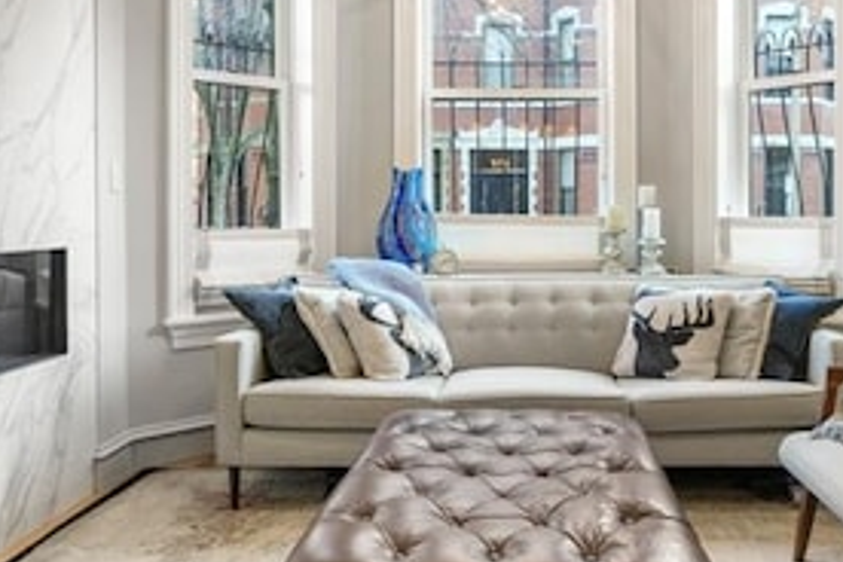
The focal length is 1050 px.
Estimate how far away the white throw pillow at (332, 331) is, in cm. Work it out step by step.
Edge pixels: (316, 285), (337, 378)
Real size ≈ 34.3 cm
Size in pixels = sqrt((337 - 316)^2 + (378 - 285)^2) = 95 px
Distance = focal length * real size / size in pixels = 1050 * 34.3 / 95 = 379.1 cm
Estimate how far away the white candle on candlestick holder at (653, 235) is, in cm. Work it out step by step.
Edge pixels: (648, 184), (652, 275)
Real size ≈ 40.3 cm
Size in pixels = sqrt((652 - 648)^2 + (275 - 184)^2) = 91 px
Distance = focal length * real size / size in pixels = 1050 * 40.3 / 91 = 465.0 cm
